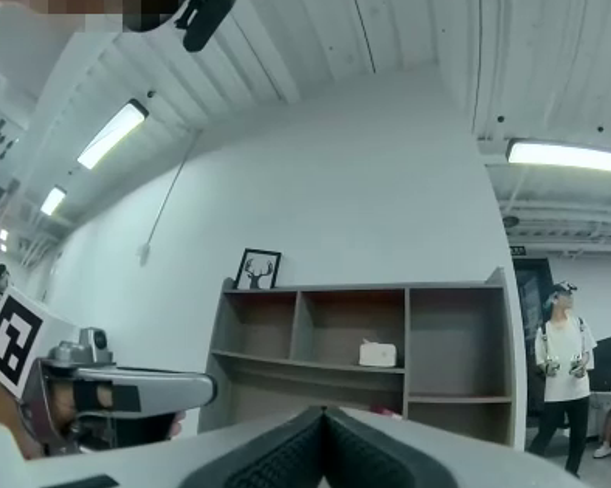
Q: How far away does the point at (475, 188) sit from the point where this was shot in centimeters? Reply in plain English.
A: Depth: 77.1 centimetres.
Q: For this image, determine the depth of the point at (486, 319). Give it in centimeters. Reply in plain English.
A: Around 53.6 centimetres.
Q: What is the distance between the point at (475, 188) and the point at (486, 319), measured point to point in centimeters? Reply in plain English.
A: Straight line: 50.9 centimetres.
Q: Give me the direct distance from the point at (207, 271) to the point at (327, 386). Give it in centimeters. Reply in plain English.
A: Just about 79.5 centimetres.
